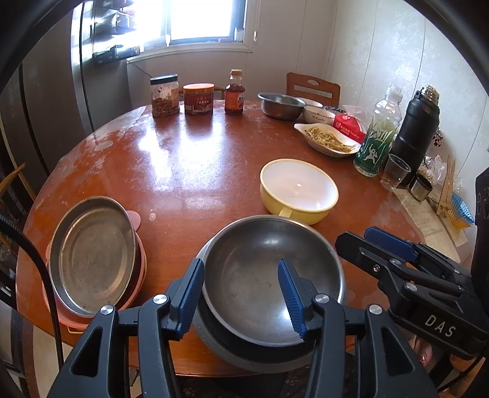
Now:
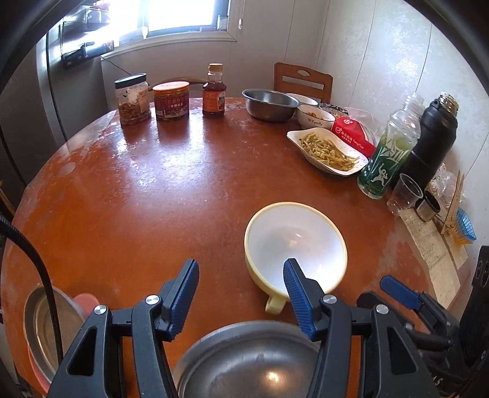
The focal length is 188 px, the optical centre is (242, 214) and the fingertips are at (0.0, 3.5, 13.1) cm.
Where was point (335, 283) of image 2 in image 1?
[325, 208]
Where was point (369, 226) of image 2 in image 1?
[363, 193]
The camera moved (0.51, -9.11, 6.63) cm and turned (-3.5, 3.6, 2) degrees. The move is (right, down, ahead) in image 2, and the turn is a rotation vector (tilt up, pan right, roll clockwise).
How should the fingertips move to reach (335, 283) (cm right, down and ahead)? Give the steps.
Same point in image 1: (325, 208)
Lens distortion: too large to triangulate
Depth ≈ 15.7 cm
Right of the camera ≈ 9.0 cm
Down from the camera ≈ 6.7 cm
Offset = (right, down, depth) - fingertips = (9.0, 6.7, 15.7) - (0.0, 3.5, 13.1) = (9.0, 3.2, 2.6) cm
Would closing now pinch that exact spot? no
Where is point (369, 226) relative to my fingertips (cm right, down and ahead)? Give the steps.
Same point in image 1: (363, 193)
Lens distortion: too large to triangulate
Depth ≈ 27.1 cm
Right of the camera ≈ 22.0 cm
Down from the camera ≈ 2.1 cm
Offset = (right, down, depth) - fingertips = (22.0, 2.1, 27.1) - (0.0, 3.5, 13.1) = (22.0, -1.4, 14.0) cm
Would closing now pinch that exact spot? no
